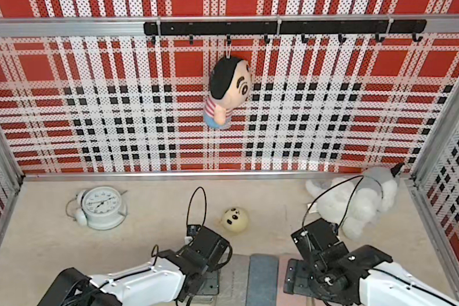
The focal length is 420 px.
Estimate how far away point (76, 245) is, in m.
1.095
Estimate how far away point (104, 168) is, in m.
1.278
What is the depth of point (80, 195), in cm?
112.3
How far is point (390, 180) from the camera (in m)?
1.102
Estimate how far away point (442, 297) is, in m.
0.529
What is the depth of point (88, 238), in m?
1.108
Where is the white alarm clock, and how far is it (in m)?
(99, 208), 1.109 m
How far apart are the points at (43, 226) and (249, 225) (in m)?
0.539
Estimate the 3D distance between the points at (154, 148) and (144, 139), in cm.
4.6
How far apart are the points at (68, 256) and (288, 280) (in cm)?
57.9
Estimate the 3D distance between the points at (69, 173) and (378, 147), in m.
0.911
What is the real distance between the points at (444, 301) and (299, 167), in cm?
80.0
